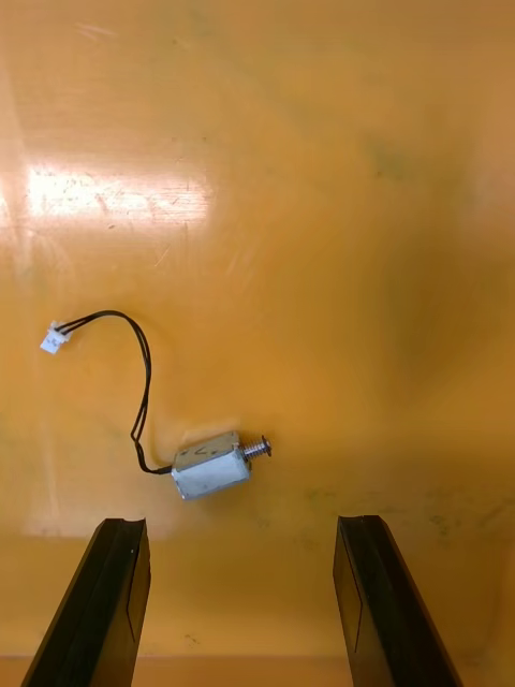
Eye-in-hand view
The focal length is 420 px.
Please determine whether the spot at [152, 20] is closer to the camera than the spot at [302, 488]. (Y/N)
Y
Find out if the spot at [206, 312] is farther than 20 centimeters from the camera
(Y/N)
N
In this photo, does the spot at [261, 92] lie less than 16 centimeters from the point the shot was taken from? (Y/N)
Y
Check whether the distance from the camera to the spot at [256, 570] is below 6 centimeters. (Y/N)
N
